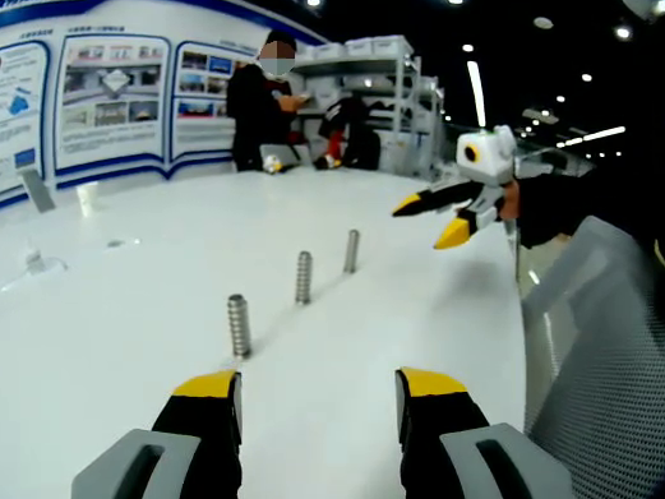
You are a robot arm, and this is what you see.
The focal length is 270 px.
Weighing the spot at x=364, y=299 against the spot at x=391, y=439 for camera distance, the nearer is the spot at x=391, y=439.
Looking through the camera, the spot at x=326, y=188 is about 959 millimetres away.
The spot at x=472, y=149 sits 304 millimetres from the camera.
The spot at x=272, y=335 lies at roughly 235 millimetres from the camera.
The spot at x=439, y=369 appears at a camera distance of 208 millimetres.
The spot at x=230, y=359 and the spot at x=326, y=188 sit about 825 millimetres from each other.
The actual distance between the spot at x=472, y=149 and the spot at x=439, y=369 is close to 268 millimetres.
